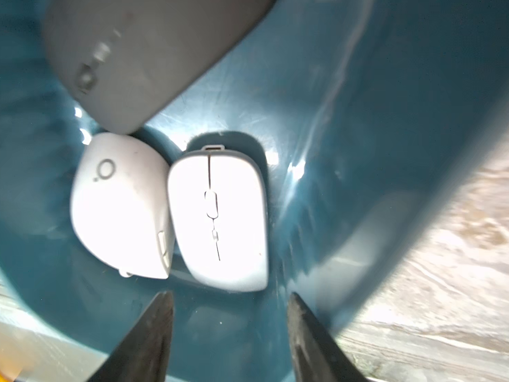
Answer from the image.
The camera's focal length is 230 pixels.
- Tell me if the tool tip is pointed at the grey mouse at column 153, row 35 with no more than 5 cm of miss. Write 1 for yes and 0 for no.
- 0
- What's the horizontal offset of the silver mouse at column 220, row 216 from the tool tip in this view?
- left: 0.6 cm
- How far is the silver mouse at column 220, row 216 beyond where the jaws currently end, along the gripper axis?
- approx. 4.1 cm
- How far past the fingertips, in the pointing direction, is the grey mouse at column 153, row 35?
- approx. 3.7 cm
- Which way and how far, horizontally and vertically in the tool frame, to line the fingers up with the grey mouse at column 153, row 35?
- left: 2.9 cm, then up: 9.2 cm
